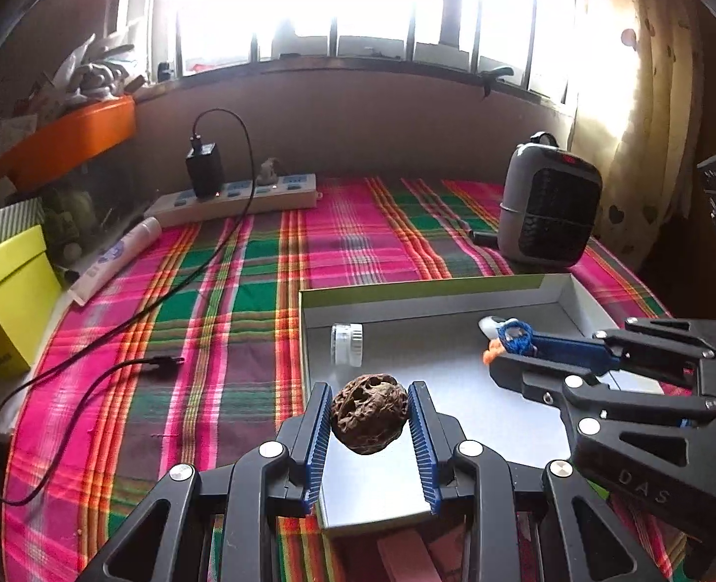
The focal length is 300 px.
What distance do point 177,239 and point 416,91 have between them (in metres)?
0.47

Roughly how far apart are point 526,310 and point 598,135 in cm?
62.6

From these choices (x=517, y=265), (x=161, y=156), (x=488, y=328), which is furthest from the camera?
(x=161, y=156)

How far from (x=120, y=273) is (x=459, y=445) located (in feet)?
1.22

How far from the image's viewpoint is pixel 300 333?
0.18 metres

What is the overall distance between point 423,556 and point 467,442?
69 millimetres

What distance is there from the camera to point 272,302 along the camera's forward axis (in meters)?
0.24

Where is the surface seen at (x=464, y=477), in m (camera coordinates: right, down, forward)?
(0.028, 0.049, 0.066)

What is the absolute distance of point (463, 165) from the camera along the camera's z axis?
556mm

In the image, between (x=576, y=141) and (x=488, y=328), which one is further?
(x=576, y=141)

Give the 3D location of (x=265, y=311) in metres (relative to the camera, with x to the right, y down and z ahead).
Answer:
(-0.073, 0.016, 0.233)

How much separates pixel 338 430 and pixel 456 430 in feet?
0.14

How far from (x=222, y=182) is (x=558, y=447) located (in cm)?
47.8

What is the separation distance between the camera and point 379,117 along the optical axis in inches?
19.07

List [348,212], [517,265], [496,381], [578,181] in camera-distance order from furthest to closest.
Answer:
[348,212]
[517,265]
[578,181]
[496,381]

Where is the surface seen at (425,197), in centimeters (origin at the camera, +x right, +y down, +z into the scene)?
(10.1, -14.4, 44.3)

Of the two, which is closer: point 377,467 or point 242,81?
point 377,467

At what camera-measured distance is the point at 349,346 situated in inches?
6.96

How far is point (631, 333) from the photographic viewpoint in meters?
0.10

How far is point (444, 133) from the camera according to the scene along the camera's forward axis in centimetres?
51.6

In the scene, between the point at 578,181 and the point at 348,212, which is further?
the point at 348,212

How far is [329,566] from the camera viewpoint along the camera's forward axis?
0.324 feet

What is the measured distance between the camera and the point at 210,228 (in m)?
0.35
